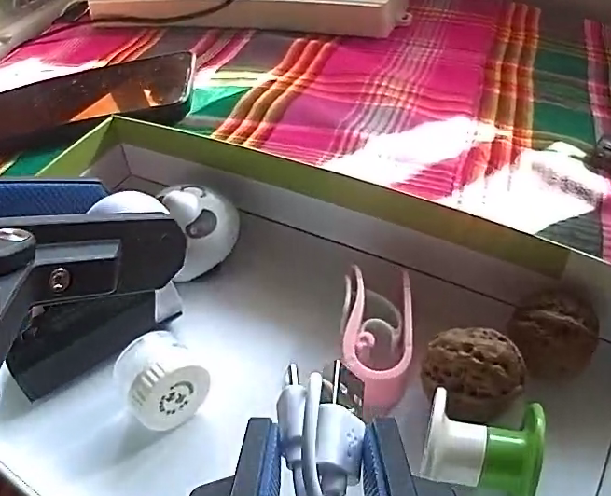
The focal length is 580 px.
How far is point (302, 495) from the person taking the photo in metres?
0.108

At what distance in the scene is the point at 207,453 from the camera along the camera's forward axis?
0.168 metres

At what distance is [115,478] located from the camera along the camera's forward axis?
163 millimetres

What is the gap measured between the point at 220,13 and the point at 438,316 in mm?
299

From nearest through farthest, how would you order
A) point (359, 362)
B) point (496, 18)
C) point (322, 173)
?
point (359, 362) < point (322, 173) < point (496, 18)

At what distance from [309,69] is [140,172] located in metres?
0.133

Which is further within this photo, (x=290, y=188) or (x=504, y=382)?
(x=290, y=188)

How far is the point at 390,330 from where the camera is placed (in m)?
0.180

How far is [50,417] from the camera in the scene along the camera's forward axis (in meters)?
0.179

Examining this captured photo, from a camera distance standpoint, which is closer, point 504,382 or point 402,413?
point 504,382

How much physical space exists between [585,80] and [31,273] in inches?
13.29

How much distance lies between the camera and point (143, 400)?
158mm

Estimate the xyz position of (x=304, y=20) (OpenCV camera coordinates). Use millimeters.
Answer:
(-1, -156, 374)

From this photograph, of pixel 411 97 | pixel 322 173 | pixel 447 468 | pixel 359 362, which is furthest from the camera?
pixel 411 97

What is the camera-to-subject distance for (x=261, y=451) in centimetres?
10.4

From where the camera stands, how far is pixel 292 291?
21.0 cm

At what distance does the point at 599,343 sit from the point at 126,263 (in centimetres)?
15.7

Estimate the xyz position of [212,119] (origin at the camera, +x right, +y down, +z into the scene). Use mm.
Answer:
(-50, -70, 303)

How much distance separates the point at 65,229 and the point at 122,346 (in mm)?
87

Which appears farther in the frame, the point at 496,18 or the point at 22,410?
the point at 496,18

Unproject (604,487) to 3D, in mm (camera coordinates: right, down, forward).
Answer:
(90, 70, 144)

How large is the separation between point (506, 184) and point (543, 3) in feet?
0.873

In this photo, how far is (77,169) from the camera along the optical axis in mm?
240
